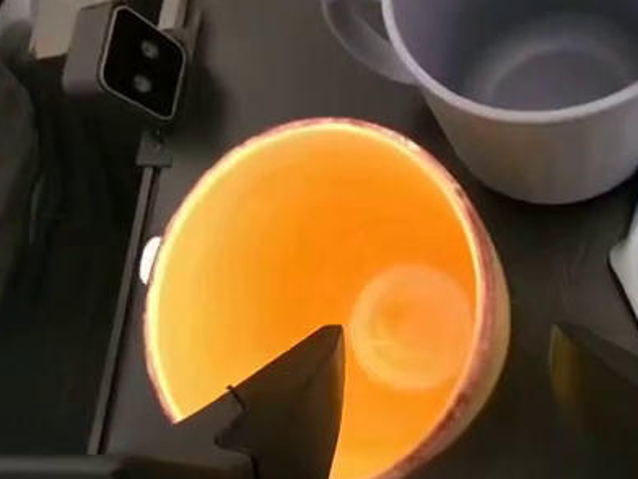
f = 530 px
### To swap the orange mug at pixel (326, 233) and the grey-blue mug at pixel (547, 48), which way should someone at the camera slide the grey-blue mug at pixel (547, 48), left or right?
Left.

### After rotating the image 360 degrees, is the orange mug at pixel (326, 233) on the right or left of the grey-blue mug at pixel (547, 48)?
Left.

